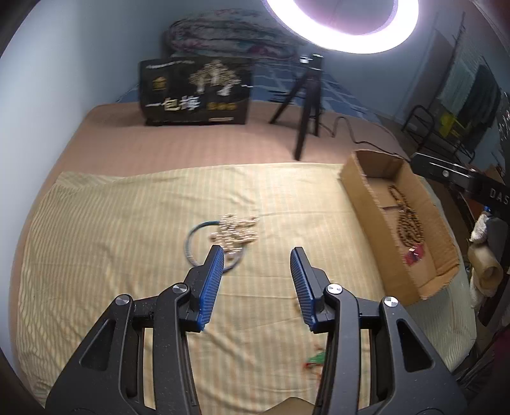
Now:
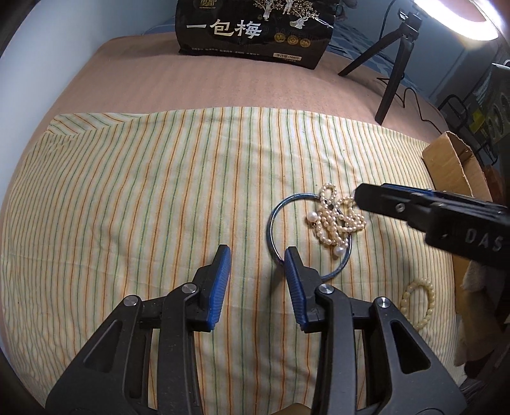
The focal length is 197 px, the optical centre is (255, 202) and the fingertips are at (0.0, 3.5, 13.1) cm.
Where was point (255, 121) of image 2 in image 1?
[186, 178]
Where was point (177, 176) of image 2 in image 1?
[140, 215]
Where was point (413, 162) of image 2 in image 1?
[325, 185]
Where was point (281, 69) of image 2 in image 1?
[216, 131]
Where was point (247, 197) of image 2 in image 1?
[176, 226]
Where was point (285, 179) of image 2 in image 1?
[200, 214]
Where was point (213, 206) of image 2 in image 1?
[157, 231]
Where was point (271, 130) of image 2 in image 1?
[195, 183]
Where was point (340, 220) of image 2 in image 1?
[233, 235]
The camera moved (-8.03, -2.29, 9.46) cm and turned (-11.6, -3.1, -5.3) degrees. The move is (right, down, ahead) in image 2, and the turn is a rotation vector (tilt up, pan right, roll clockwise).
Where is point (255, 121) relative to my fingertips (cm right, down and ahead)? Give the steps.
In image 1: (186, 178)
Lens distortion: too large to triangulate
Depth: about 17.3 cm
Right of the camera: about 0.0 cm
Down from the camera: about -7.5 cm
Offset = (right, down, depth) - fingertips = (0.0, -7.5, 17.3) - (0.0, 3.5, 13.1) = (0.0, -11.0, 4.2) cm
Is that point where the fingertips would close? no
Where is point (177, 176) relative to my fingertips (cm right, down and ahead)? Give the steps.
In image 1: (140, 215)
Lens distortion: too large to triangulate
Depth: about 13.8 cm
Right of the camera: about -5.8 cm
Down from the camera: about -1.9 cm
Offset = (right, down, depth) - fingertips = (-5.8, -1.9, 13.8) - (0.0, 3.5, 13.1) = (-5.8, -5.4, 0.7) cm
Is that point where the fingertips would close? no
